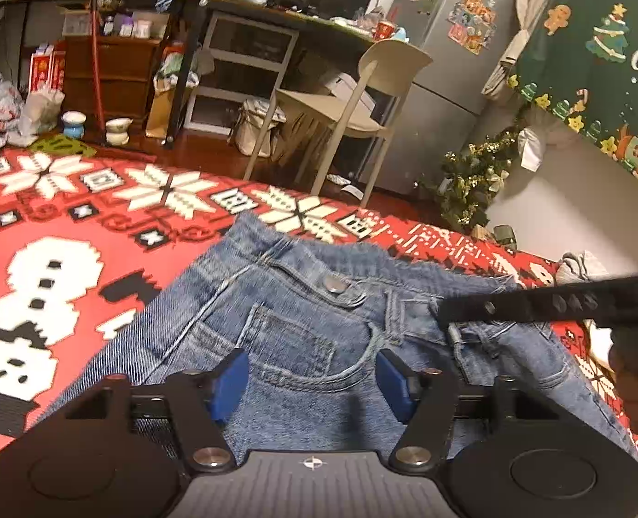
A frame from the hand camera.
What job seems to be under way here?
It looks like a denim garment is being handled, perhaps to fold or straighten it.
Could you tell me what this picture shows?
Blue denim clothing lies on a red, white and black patterned cloth in front of a black gripper, with a pale chair, a cluttered desk and Christmas decorations in the background.
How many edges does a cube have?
A cube has 12 edges.
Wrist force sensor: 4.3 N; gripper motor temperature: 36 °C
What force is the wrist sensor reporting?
The wrist force sensor reports 4.3 N.
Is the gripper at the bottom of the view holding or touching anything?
Its jaws are open with nothing clearly held between them, and I can't tell whether they touch the denim beneath.
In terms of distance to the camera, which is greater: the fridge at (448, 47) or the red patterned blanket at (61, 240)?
the fridge
